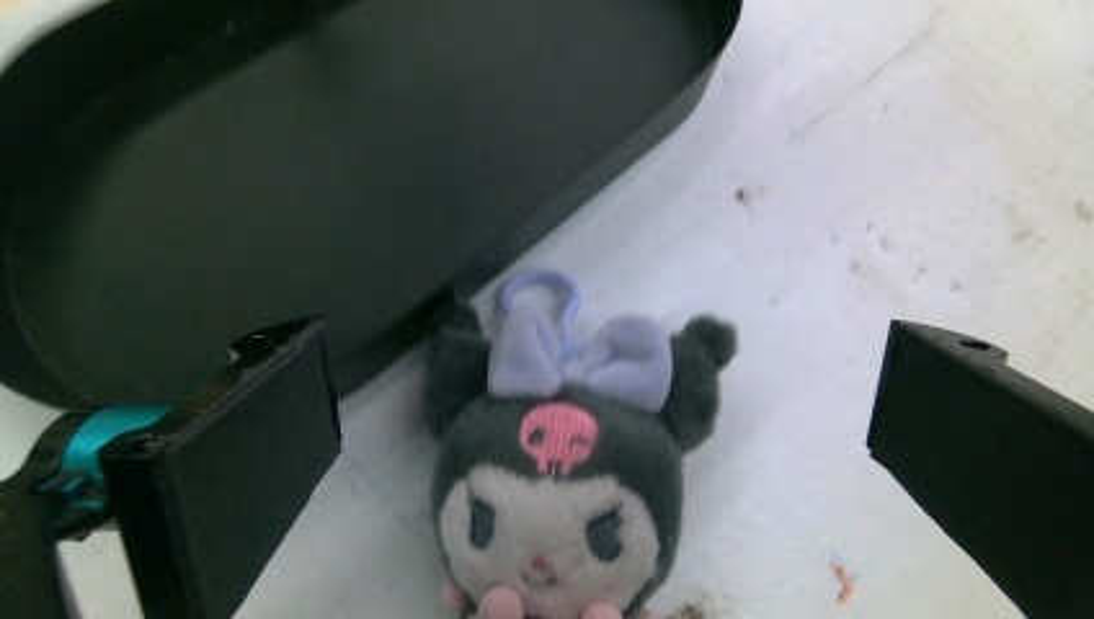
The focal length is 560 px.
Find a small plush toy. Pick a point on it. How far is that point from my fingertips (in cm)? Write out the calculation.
Where the fingertips would meet: at (598, 341), depth: about 11.2 cm
Small plush toy: at (568, 419), depth: about 13.6 cm
Ahead = object depth - fingertip depth = 13.6 - 11.2 = 2.4 cm
Right of the fingertips: about -0.5 cm
Down from the fingertips: about 2.0 cm
Total distance = sqrt(ahead^2 + right^2 + down^2) = sqrt(2.4^2 + (-0.5)^2 + 2.0^2) = 3.2 cm
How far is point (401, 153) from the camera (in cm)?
21.0
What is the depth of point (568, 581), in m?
0.12
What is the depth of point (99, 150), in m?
0.20
